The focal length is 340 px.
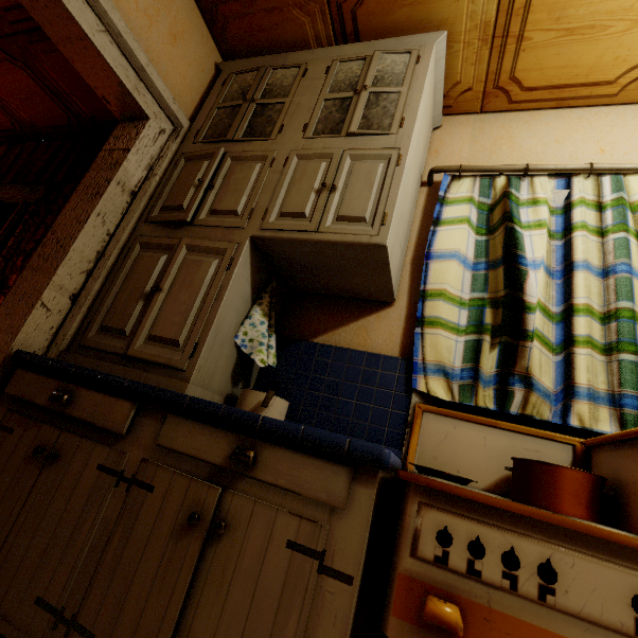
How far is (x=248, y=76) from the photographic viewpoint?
81.5 inches

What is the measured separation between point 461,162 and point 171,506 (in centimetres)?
219

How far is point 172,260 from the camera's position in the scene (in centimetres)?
155

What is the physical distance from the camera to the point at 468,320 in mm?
1560

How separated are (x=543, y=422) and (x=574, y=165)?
4.10 feet

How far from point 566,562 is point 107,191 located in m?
2.13

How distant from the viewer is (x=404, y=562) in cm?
77

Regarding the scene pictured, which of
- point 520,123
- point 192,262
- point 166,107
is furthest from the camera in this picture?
point 520,123

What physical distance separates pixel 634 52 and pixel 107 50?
8.22 feet

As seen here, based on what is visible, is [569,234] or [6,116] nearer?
[569,234]

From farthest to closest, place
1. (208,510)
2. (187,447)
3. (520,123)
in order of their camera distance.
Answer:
(520,123)
(187,447)
(208,510)

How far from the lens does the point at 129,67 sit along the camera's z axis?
5.51 feet

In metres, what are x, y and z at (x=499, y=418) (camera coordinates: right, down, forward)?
(0.77, 0.42, 1.44)

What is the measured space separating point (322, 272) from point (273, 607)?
1.25m

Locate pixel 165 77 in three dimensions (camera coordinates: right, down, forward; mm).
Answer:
(-837, -1317, 1881)

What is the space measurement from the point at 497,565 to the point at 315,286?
1.35 meters

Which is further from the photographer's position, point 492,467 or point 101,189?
point 101,189

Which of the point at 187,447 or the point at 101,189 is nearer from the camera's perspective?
the point at 187,447

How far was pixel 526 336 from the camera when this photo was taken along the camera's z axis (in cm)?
139

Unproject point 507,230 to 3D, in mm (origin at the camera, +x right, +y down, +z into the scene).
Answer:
(891, -417, 1607)

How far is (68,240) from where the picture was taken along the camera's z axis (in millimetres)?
1564

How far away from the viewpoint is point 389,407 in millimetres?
1510

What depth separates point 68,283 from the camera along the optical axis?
1.54m
